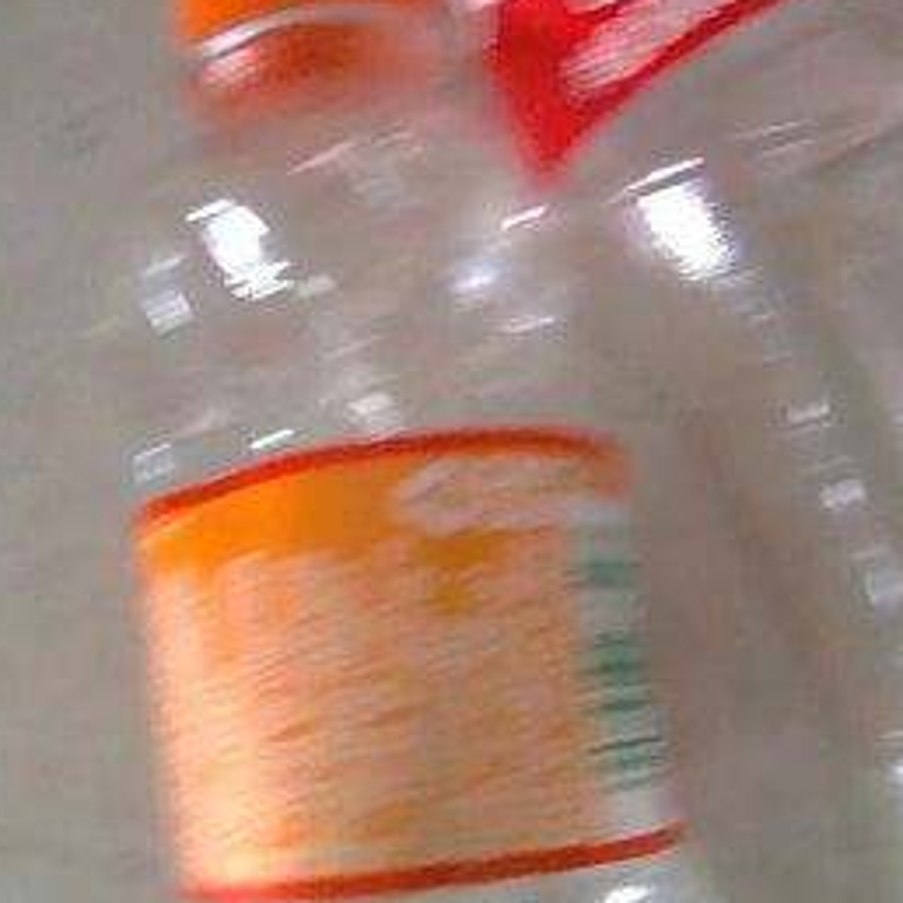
Prompt: How wide must the gripper open to fit around the orange label at x=393, y=624 in centimetres? Answer in JSON.
Response: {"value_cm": 5}

Prompt: Tell me the distance from the viewpoint to the orange label at x=393, y=624. In centimetres, please. Answer in JSON.
Response: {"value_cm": 13}

